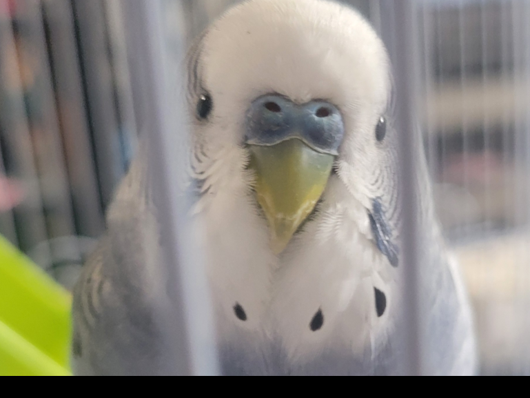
[request] Tell me the width of the white budgie in the real world. Report lengths in metres. Format: JSON
[reply] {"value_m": 0.045}
[request] Compute the depth of the white budgie in camera coordinates. Report lengths in metres. Format: JSON
[reply] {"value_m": 0.070}
